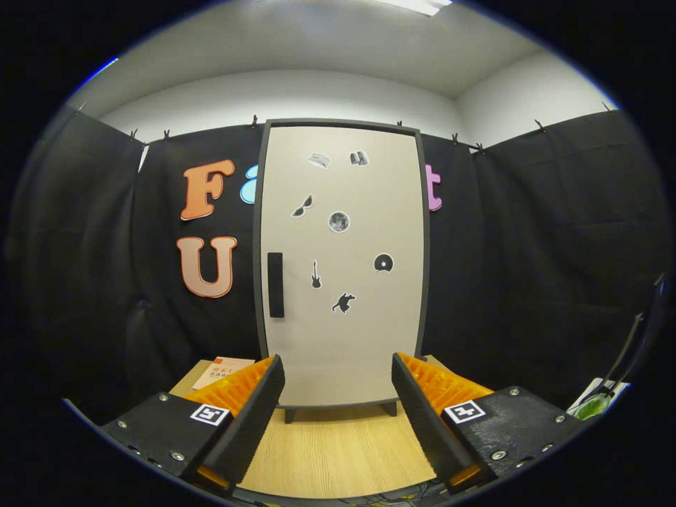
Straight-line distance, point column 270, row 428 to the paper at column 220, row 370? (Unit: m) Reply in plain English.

Roughly 0.283 metres.

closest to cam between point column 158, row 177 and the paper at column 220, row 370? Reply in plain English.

The paper at column 220, row 370 is closer to the camera.

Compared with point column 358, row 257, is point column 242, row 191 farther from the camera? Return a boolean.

true

